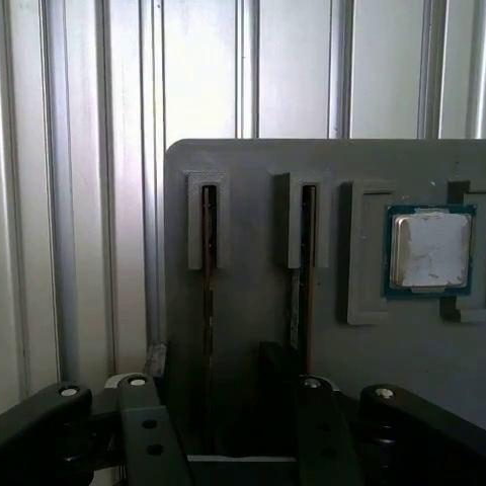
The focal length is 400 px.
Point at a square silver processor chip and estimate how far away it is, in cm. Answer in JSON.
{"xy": [431, 238], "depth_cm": 15.4}
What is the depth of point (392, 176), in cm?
15.9
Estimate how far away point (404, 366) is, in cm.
17.1
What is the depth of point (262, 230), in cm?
16.0
